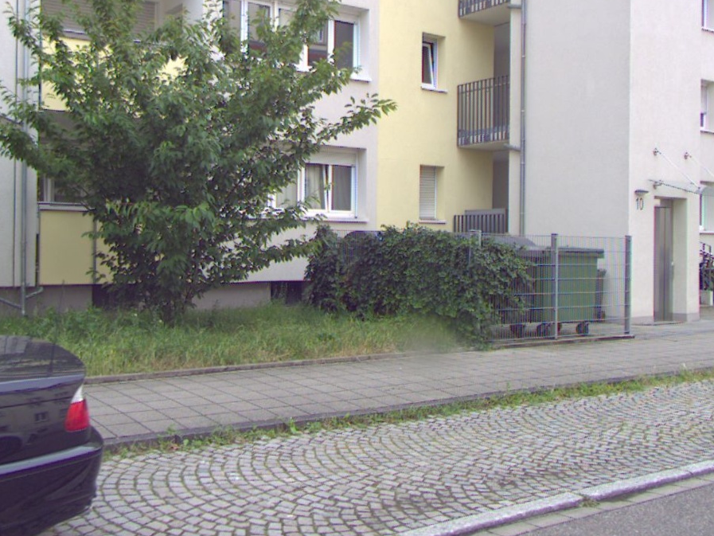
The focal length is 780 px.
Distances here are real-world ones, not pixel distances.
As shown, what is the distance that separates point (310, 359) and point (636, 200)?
337 inches

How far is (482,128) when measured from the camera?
17.3 meters

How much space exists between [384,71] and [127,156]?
764cm

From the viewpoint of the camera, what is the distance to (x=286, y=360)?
8.90 m

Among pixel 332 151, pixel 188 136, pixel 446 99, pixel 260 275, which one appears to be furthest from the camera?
pixel 446 99

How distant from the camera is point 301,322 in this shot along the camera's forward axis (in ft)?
32.9

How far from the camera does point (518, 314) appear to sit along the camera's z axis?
11.9 m

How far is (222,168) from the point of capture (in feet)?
32.2

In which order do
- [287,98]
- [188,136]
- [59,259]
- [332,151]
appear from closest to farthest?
[188,136], [287,98], [59,259], [332,151]

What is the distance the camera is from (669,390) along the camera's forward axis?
29.7ft

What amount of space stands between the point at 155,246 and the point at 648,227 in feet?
35.7

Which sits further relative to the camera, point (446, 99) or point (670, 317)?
point (446, 99)

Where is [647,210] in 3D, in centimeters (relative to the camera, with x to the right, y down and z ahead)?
(556, -111, 1653)

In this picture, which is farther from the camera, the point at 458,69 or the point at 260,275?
the point at 458,69

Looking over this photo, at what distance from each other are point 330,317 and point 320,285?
146cm

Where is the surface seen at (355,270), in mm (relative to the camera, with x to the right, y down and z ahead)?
(-61, 37, 12602)

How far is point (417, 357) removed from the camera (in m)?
9.67

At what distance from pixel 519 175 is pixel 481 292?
6.03 meters

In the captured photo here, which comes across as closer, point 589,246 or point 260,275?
point 589,246

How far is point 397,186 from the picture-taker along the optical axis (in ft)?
55.7

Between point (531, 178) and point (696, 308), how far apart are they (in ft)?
13.5

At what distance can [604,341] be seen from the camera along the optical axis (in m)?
11.8

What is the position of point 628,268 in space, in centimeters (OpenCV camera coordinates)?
(477, -3, 1517)
